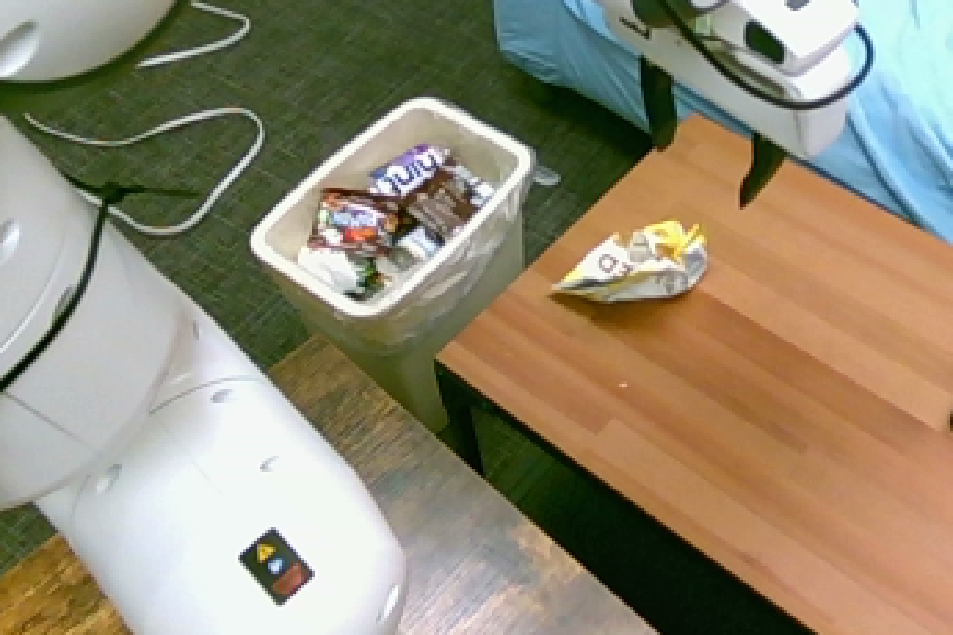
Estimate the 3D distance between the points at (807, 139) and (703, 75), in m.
0.095
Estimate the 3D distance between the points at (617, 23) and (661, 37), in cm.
4.7
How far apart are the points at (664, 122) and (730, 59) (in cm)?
12.4
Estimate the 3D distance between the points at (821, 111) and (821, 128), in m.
0.015
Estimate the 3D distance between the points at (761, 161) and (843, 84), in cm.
9.9
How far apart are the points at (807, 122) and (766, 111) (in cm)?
3.9
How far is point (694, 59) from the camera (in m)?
0.753
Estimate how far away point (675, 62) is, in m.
0.772
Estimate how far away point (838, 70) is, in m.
0.687
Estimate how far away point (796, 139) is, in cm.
71.4
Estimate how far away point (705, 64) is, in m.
0.747
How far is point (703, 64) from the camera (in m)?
0.749
